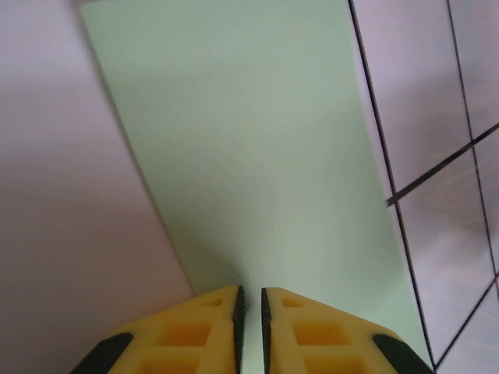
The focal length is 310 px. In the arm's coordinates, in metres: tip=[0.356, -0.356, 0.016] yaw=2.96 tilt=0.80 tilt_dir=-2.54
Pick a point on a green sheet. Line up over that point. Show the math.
Green sheet: pixel (235, 93)
Where the gripper would land: (243, 297)
Error right in the image ≈ -0.005 m
Error up in the image ≈ 0.064 m
Image right, in the arm's axes = (cos(yaw), sin(yaw)) = (cos(2.96), sin(2.96)) = (-0.984, 0.181)
Image up, in the arm's axes = (-sin(yaw), cos(yaw)) = (-0.181, -0.984)
Move = error right × image right + error up × image up = -0.005 × (-0.984, 0.181) + 0.064 × (-0.181, -0.984) = (-0.007, -0.064) m
Target = tip + move = (0.356, -0.356) + (-0.007, -0.064) = (0.349, -0.420) m
Length of the move = √((-0.007)² + (-0.064)²) = 0.064 m
Lined up already (within 0.02 m)? 0.064 ≥ 0.02, so no
